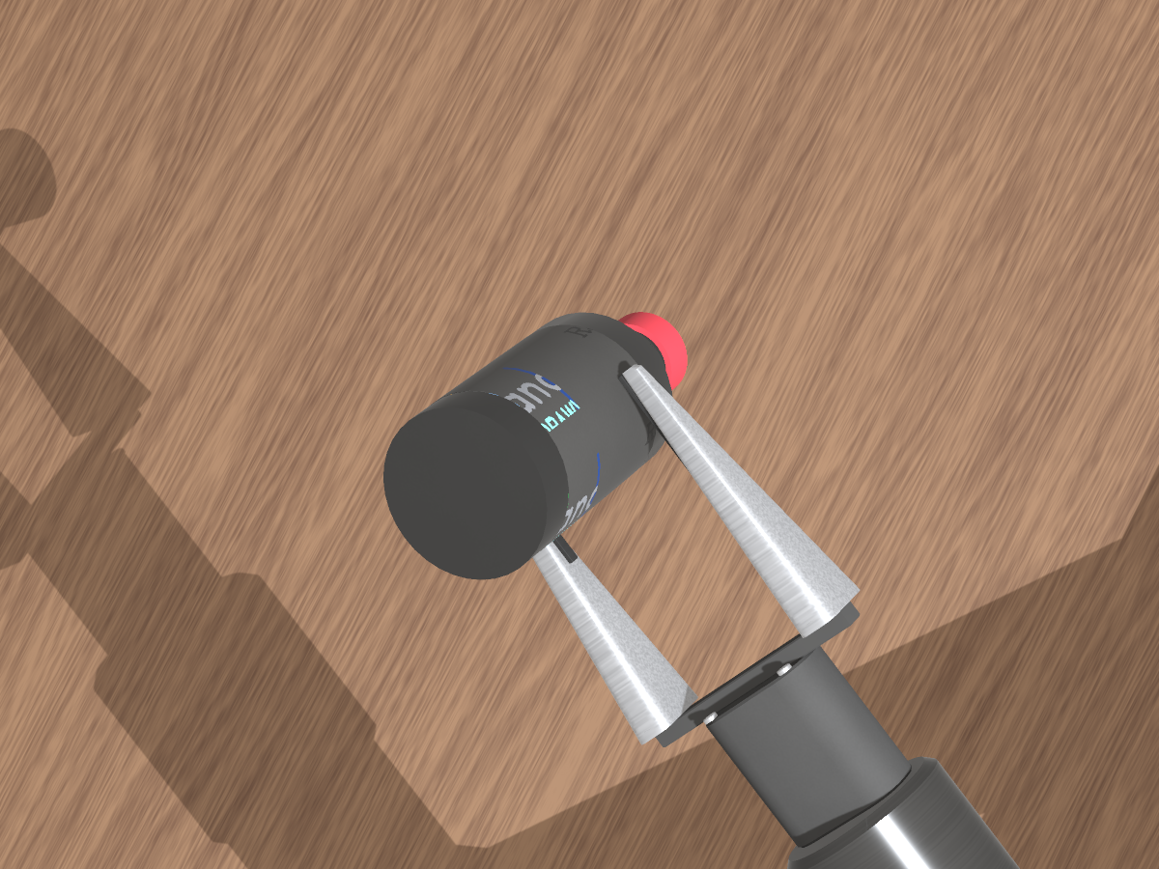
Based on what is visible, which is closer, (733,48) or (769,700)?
(769,700)

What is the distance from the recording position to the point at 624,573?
1980 millimetres

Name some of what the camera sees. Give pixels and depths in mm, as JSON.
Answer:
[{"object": "bottle", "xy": [528, 442], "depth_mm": 983}]

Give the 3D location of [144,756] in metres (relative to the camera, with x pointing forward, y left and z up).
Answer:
(1.970, 0.263, -0.195)

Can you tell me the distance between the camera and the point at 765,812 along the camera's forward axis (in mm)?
1968

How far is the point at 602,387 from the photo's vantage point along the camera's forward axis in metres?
1.03

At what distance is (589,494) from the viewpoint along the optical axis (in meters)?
1.01

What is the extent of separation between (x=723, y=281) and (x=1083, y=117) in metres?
0.24

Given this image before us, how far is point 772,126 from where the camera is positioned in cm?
200.2

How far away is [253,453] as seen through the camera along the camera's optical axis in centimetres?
198.5

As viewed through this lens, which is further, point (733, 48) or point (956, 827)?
point (733, 48)

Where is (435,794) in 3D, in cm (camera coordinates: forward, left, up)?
(196.9, 8.7, -21.7)

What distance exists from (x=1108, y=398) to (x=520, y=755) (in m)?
0.42

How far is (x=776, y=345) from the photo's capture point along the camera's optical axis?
1.99 m

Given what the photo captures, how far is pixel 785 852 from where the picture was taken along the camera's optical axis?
1966 mm

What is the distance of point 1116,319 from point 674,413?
39.81 inches

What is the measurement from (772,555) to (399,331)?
38.98 inches
